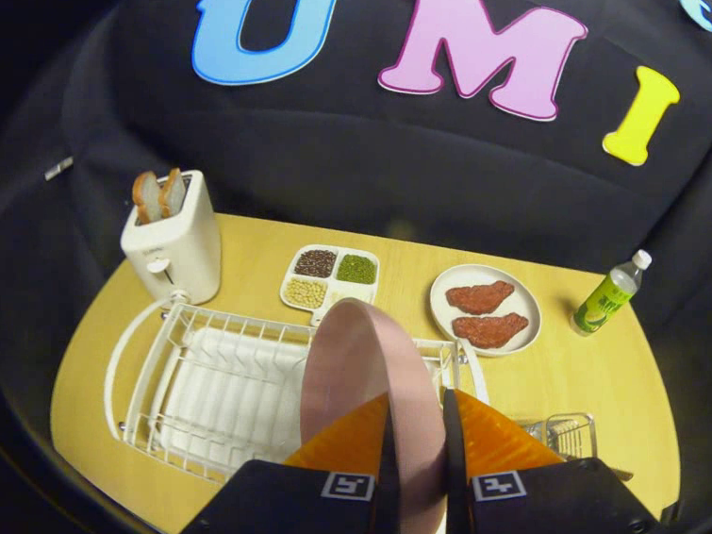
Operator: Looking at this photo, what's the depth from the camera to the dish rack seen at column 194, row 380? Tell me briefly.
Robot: It's about 37.4 cm away.
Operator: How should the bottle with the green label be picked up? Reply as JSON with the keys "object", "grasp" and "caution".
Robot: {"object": "bottle with green label", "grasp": "close the fingers around the middle of its body", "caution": "keep it upright and don't squeeze too hard"}
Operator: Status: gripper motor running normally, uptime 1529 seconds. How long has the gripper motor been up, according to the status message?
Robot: The gripper motor has been up for 1529 seconds.
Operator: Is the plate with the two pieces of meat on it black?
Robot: No, it's white.
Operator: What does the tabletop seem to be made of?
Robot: Light wood, or a wood-look surface.
